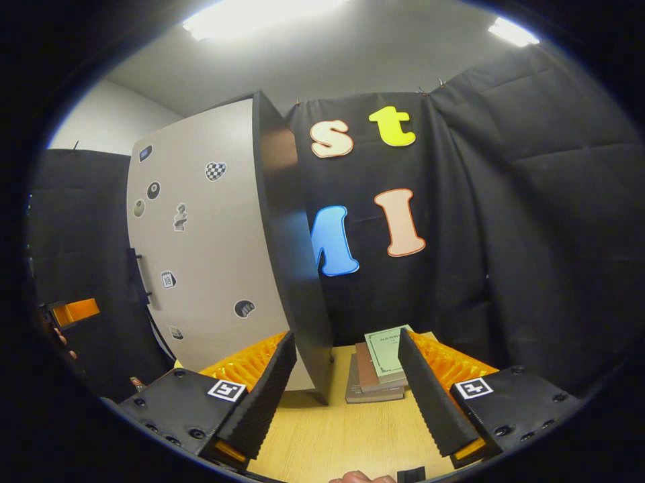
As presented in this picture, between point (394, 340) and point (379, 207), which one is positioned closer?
point (394, 340)

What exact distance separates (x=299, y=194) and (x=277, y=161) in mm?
188

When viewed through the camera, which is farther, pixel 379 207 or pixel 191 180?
pixel 379 207

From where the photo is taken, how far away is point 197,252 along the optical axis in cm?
40.3

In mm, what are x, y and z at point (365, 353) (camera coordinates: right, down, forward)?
(135, 423, 607)

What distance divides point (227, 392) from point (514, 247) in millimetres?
841

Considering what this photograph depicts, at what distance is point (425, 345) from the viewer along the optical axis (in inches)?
4.32

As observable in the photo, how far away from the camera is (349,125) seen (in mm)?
855

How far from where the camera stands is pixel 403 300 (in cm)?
81.4

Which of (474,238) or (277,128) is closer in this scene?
(277,128)

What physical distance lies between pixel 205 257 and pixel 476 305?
95.9cm

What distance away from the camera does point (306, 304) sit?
50.6cm

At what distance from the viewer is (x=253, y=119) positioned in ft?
1.199

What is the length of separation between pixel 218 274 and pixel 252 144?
30.4 centimetres

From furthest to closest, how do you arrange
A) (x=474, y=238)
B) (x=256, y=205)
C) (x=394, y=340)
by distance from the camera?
(x=474, y=238)
(x=394, y=340)
(x=256, y=205)

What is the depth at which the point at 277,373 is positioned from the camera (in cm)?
10.1

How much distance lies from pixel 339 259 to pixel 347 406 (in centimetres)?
60.0

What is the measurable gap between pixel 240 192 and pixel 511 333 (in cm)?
99.6

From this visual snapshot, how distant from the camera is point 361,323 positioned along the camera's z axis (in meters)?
0.821

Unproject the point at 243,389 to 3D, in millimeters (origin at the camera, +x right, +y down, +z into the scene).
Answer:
(-37, 72, 67)

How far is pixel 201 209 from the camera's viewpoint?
0.394 metres

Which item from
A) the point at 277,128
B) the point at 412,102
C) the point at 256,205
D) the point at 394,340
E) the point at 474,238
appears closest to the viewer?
the point at 256,205

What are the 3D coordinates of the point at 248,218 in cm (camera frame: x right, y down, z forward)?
(-14.2, -5.0, 38.8)
